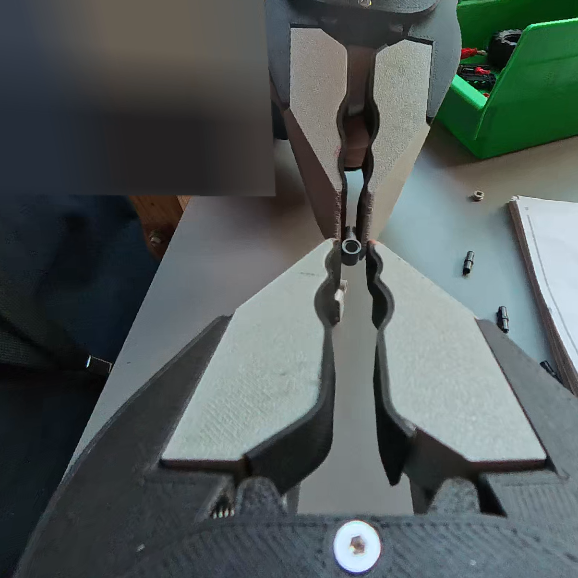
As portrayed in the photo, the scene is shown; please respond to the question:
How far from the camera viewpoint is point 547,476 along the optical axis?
5.6cm

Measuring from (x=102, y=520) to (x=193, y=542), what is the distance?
0.017m

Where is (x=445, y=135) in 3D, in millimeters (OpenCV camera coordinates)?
(144, -139, 321)

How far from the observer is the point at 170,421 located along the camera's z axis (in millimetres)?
75

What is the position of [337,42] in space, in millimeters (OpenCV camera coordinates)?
(26, -119, 181)

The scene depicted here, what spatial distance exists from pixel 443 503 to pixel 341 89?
157 millimetres

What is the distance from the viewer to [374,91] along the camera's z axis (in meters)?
0.158

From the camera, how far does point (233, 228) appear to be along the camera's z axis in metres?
0.278

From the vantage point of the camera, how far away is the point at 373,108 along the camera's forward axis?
0.159 meters

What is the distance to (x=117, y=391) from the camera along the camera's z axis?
0.213 m

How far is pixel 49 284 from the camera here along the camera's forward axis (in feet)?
0.782

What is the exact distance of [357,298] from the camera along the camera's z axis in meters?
0.228

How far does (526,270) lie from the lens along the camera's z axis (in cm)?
22.3

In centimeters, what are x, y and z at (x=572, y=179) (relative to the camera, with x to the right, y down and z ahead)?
(22.7, -8.8, 26.7)
